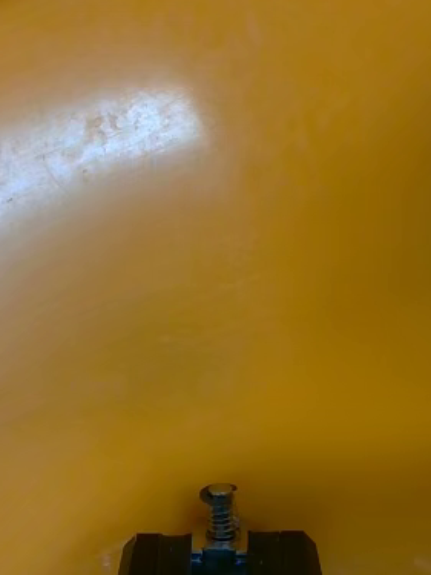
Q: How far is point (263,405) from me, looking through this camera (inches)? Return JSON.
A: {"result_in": 4.1}
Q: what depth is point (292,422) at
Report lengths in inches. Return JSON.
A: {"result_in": 4.1}
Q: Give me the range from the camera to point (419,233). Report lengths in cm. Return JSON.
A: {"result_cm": 9.6}
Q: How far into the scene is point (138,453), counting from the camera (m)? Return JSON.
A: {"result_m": 0.107}
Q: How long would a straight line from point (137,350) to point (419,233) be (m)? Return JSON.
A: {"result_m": 0.051}
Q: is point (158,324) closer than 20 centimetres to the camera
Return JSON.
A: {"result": true}
